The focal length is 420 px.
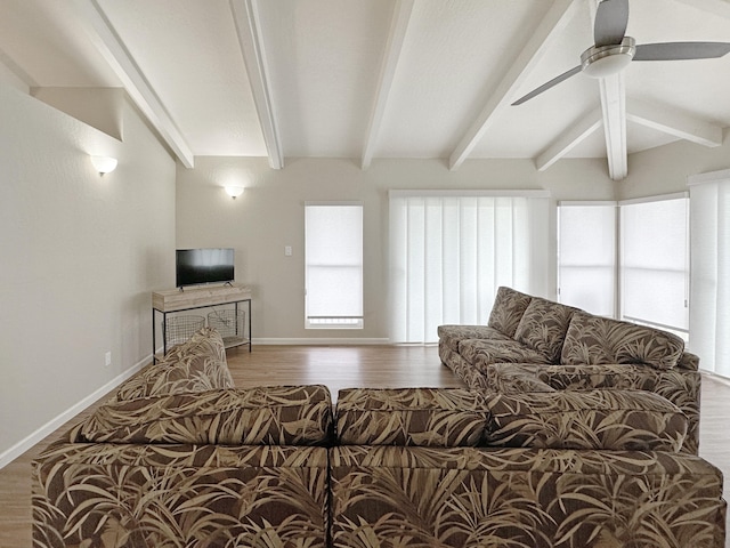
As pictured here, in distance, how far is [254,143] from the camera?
17.9ft

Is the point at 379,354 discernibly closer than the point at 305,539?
No

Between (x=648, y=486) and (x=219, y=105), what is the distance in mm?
4835

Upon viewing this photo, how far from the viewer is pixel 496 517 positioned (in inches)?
47.4

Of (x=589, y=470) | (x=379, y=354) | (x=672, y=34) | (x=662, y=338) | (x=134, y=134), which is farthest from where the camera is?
(x=379, y=354)

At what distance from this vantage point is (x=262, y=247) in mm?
5863

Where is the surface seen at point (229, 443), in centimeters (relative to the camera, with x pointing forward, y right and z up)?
(129, -41, -52)

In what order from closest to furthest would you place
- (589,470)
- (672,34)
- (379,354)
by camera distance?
(589,470) → (672,34) → (379,354)

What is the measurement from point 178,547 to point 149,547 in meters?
0.09

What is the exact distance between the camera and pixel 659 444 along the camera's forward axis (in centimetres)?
130

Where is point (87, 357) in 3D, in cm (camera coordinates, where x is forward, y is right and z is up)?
(364, -239, -72)

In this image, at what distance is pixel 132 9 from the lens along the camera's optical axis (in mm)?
3264

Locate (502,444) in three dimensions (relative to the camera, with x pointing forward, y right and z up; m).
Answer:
(1.31, 0.43, -0.53)

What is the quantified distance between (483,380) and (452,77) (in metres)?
2.83

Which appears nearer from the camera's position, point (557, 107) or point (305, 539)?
point (305, 539)

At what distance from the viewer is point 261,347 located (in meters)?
5.73

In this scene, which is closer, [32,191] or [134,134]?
[32,191]

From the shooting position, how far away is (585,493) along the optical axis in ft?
3.92

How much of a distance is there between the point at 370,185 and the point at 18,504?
188 inches

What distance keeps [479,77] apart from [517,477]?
3847 mm

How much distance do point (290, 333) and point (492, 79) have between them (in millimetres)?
3980

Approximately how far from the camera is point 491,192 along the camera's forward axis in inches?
230

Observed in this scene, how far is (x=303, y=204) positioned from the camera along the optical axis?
5.84 metres
